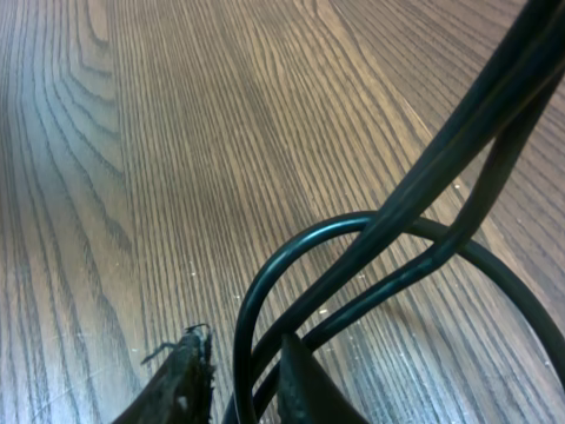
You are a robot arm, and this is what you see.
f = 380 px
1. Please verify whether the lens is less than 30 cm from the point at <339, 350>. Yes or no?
yes
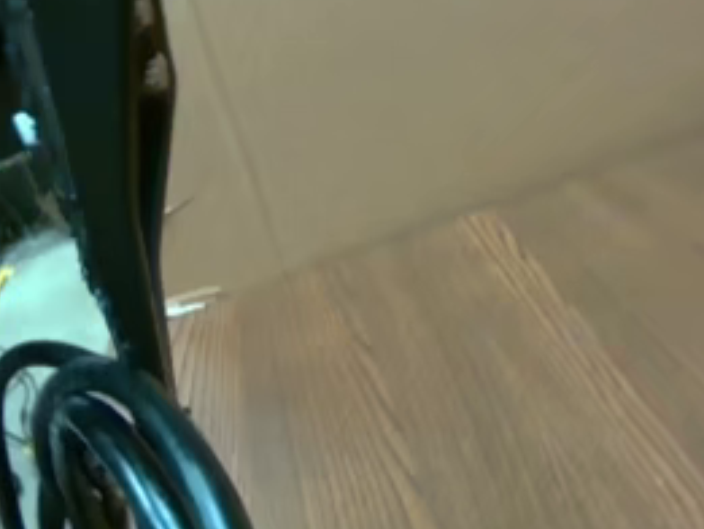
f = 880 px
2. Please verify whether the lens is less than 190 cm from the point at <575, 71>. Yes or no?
yes
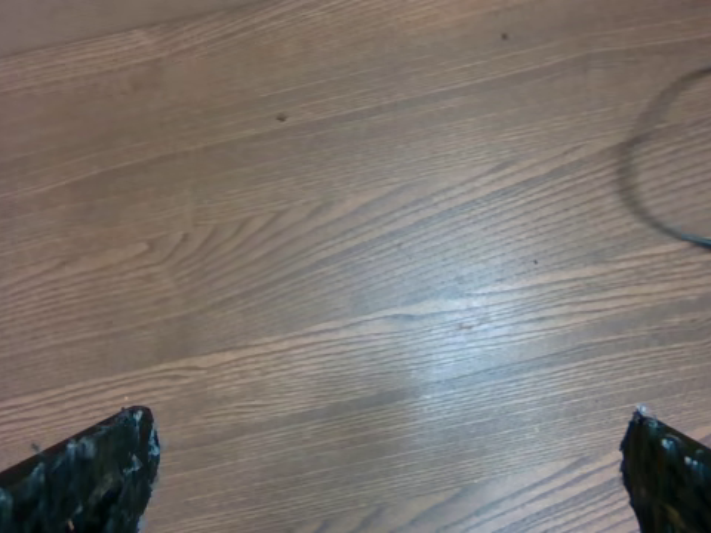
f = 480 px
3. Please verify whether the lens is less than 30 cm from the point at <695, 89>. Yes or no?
no
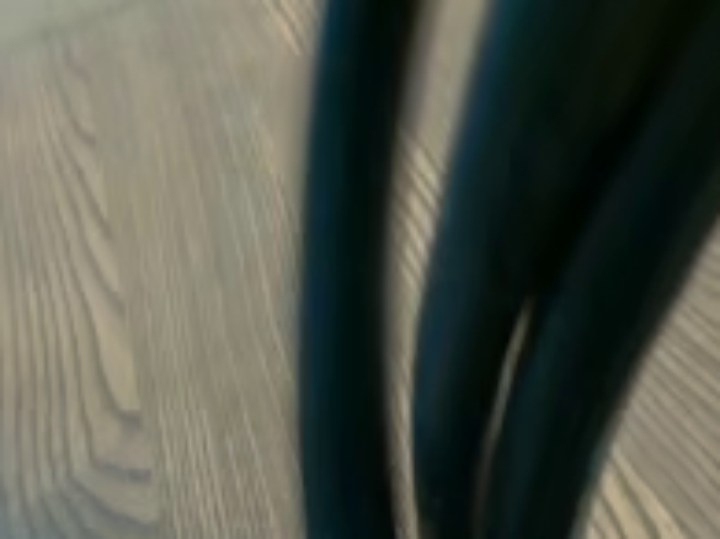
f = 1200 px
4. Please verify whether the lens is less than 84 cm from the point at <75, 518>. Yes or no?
yes
